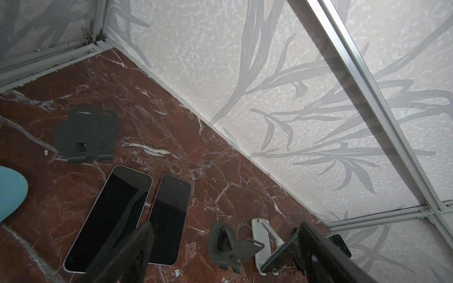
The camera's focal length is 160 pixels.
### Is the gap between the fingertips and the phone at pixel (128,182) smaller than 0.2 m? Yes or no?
no

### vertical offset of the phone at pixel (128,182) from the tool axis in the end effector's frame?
down by 0.106 m

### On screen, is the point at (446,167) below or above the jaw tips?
above

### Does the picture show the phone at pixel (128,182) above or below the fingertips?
above

